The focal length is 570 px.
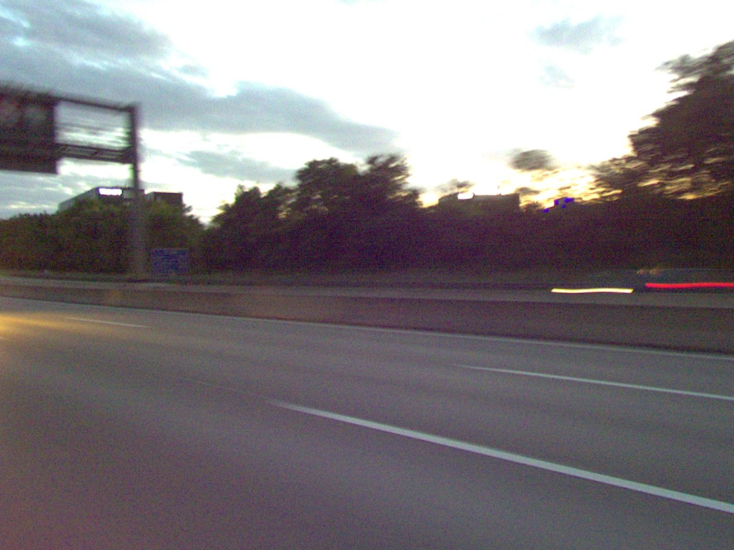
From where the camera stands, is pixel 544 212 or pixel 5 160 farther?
pixel 544 212

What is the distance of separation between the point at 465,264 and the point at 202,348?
1368 inches

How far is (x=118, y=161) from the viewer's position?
30.3 metres

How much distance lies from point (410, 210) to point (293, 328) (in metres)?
33.6

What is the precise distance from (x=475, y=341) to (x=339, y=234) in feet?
140

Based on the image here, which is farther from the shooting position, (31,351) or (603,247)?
(603,247)

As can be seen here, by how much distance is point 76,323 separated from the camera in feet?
64.1

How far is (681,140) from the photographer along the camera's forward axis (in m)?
32.4

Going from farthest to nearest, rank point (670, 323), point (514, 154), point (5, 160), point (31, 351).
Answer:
point (514, 154)
point (5, 160)
point (31, 351)
point (670, 323)

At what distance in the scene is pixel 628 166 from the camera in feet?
120

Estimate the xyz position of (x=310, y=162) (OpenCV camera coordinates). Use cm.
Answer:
(-570, -1125, 5853)

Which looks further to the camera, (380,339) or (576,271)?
(576,271)

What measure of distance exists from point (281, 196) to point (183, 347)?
173 ft

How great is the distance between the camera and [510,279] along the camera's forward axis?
37.9 meters

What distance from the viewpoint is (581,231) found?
38.0m

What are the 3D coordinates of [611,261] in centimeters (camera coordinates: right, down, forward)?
(1615, -85, 3629)

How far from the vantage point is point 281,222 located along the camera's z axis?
6319 centimetres

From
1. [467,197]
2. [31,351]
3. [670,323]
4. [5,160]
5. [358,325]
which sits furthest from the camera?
[467,197]

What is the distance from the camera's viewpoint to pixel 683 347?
34.7ft

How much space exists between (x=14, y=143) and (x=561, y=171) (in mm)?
35441

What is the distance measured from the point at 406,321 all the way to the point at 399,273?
32862mm

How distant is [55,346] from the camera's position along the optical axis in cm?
1284

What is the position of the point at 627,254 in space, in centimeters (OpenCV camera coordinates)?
(1712, -132, 3606)
